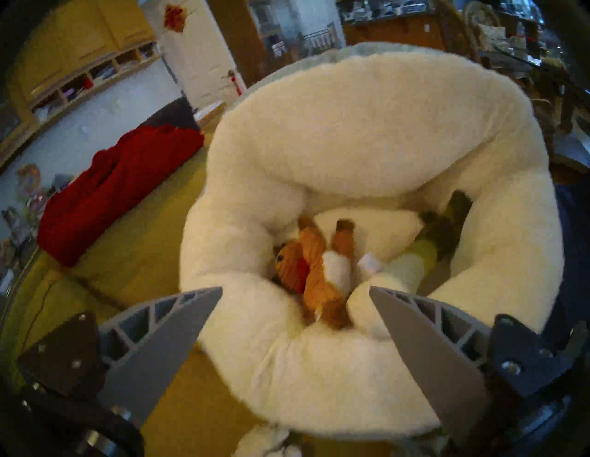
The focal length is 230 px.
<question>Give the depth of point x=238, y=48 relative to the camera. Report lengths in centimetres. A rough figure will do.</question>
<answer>275 centimetres</answer>
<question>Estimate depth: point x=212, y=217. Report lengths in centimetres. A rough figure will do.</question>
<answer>32 centimetres</answer>
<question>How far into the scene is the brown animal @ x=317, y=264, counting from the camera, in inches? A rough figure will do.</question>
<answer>11 inches</answer>
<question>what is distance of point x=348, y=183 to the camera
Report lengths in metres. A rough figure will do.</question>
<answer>0.30 metres</answer>
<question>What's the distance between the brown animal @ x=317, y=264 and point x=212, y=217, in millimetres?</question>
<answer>164 millimetres</answer>
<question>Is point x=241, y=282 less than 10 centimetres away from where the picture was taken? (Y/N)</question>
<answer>N</answer>
